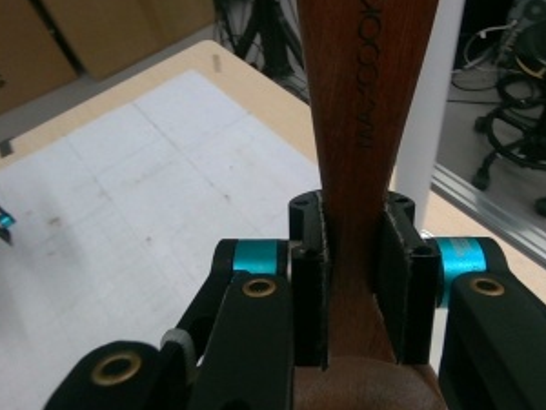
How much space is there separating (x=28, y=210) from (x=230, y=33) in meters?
1.222

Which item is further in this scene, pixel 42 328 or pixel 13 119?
pixel 13 119

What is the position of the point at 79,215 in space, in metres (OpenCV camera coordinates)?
(-0.278, 0.016, 0.596)

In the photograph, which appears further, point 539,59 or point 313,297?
point 539,59

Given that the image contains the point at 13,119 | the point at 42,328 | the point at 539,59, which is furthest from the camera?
the point at 13,119

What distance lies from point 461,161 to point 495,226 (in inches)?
11.72

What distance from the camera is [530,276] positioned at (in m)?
0.436

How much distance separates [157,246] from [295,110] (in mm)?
326

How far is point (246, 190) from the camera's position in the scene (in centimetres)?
57.3

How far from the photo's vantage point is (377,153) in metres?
0.078

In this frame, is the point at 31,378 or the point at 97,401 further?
the point at 31,378

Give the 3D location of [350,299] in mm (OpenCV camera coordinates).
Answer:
(20, 25, 102)

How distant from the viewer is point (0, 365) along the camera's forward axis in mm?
477

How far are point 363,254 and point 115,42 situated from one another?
213.1 cm

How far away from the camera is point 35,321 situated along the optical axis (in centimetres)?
50.4

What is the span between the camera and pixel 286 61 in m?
1.742

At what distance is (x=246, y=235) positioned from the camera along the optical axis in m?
0.525

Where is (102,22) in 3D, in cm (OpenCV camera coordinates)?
(-75.8, -81.8, 184.6)

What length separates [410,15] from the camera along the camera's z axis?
0.211ft

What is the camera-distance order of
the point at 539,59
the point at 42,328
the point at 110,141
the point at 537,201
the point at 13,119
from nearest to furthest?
the point at 42,328
the point at 110,141
the point at 539,59
the point at 537,201
the point at 13,119

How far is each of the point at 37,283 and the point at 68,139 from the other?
0.277 metres

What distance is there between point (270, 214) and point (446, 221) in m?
0.235

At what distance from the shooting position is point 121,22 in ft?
6.198
